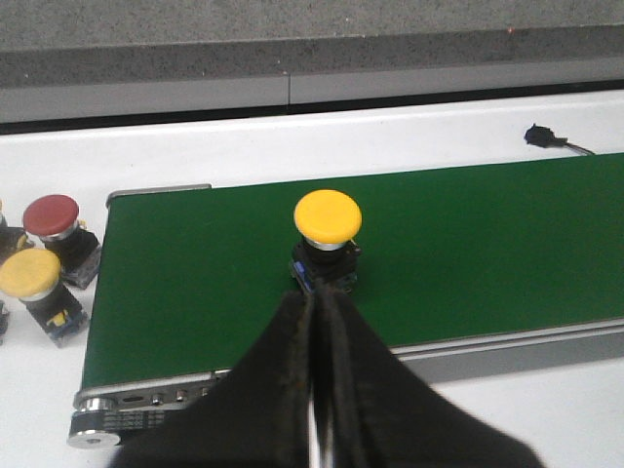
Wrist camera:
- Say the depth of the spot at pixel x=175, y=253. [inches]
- approximately 13.3in
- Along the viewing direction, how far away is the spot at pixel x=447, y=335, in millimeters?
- approximately 304mm
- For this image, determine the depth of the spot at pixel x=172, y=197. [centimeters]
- approximately 37.0cm
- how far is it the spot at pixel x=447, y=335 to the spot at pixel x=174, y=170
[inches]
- approximately 12.4in
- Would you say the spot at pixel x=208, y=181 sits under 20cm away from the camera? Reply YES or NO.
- NO
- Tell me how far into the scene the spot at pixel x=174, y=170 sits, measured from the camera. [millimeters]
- approximately 487mm
